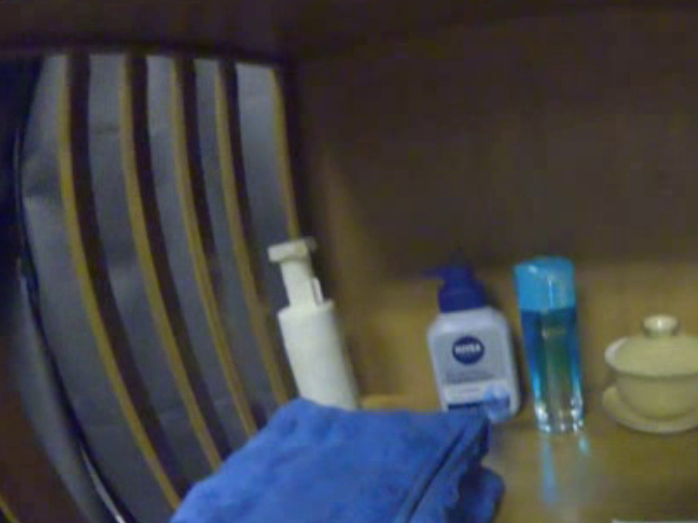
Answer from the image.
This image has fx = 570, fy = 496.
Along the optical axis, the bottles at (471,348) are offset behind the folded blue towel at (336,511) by 15 cm.
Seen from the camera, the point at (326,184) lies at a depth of 50 cm.
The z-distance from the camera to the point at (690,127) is 37 cm.
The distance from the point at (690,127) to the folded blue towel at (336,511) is 38 cm.
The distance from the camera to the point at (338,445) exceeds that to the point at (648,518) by 7 cm.
